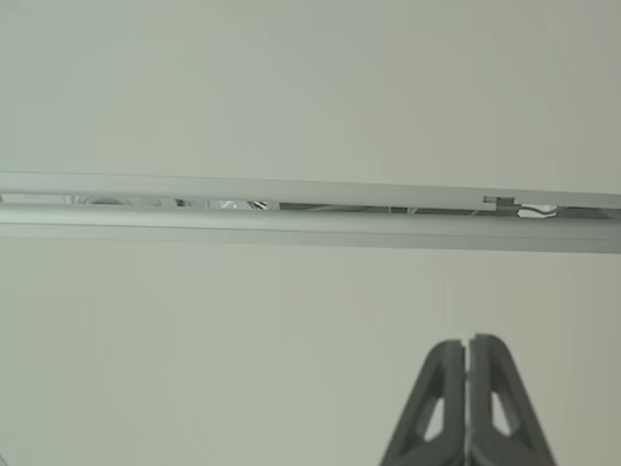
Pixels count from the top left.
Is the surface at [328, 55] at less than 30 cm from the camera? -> no
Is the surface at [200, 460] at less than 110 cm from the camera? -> yes
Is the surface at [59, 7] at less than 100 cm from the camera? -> yes
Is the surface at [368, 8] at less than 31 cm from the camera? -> no
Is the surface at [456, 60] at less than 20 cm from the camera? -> no
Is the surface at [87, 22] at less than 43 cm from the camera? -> no
